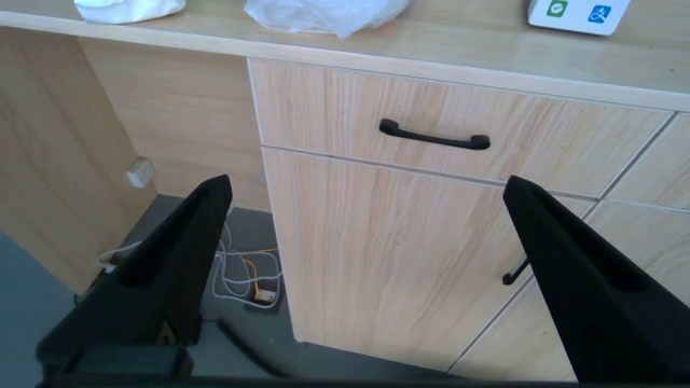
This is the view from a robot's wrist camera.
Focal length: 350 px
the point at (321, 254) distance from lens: 0.635m
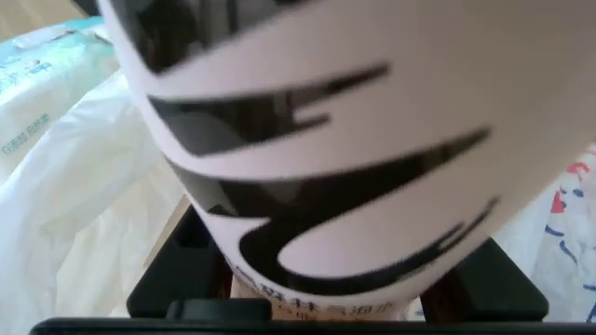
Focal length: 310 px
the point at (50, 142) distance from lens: 0.128m
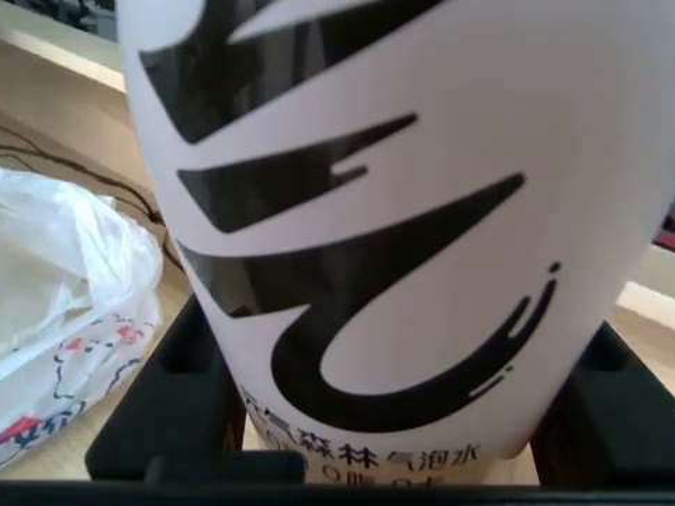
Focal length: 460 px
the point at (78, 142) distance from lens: 0.612m
